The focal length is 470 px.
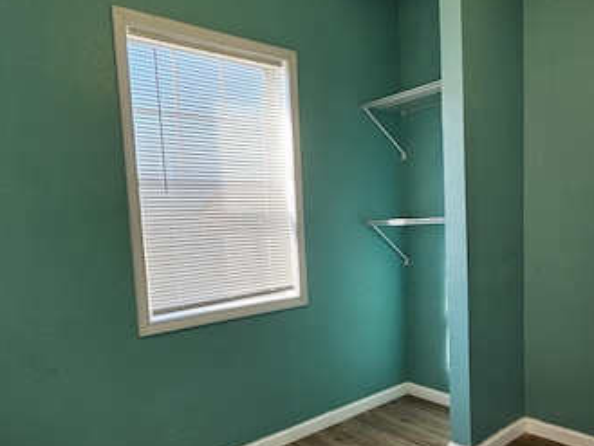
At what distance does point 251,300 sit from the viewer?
2490 mm

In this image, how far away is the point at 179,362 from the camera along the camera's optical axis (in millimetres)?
2199

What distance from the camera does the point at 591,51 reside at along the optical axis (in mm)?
2266

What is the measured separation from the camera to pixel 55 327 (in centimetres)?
190

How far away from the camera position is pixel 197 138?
236cm

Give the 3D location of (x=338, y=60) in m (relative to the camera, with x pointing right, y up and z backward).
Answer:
(0.26, 0.92, -2.87)

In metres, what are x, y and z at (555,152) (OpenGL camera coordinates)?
(1.33, 0.35, -2.38)

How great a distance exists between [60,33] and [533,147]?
7.33ft

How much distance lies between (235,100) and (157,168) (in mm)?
563

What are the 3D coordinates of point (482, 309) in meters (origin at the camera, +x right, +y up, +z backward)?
(0.94, -0.44, -2.26)

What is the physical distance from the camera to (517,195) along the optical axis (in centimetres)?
247

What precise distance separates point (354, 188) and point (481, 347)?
120 cm

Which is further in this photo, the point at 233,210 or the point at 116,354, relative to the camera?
the point at 233,210

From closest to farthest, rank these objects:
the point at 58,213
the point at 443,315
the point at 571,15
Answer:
1. the point at 58,213
2. the point at 571,15
3. the point at 443,315

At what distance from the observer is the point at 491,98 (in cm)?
234

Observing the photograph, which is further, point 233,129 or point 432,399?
point 432,399

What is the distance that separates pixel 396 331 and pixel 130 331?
69.5 inches

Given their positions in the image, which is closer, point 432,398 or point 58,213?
point 58,213

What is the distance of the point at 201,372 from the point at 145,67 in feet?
4.65

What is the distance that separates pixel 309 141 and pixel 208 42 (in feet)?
2.34

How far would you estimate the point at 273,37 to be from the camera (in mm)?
2607

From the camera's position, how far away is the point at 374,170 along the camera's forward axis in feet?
9.92

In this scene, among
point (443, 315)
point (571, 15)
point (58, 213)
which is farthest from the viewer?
point (443, 315)
